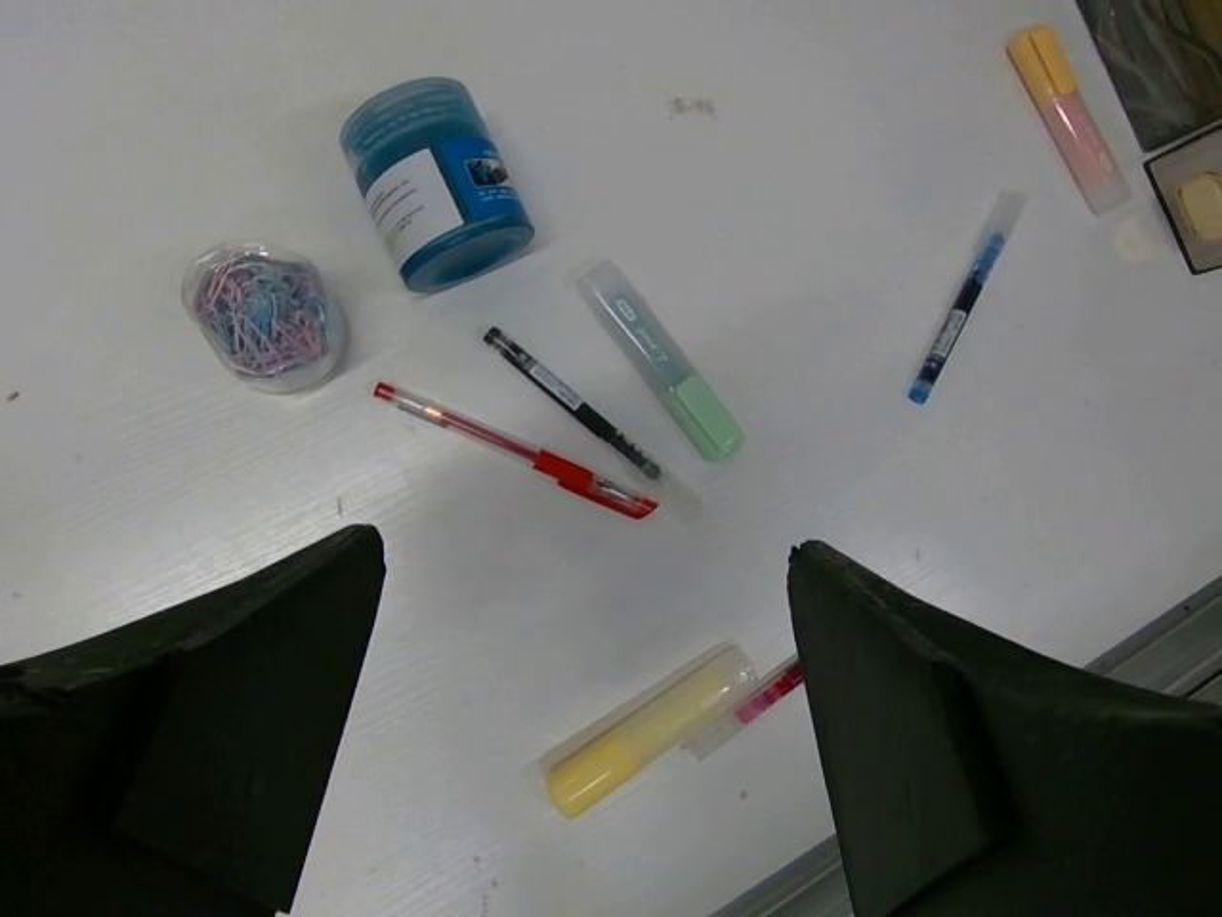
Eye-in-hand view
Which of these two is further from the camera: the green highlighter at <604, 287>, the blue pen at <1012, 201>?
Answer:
the blue pen
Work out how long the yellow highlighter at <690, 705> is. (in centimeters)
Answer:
11.9 cm
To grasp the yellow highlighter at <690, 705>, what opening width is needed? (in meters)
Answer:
0.026 m
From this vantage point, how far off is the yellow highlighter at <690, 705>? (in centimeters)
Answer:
37.9 cm
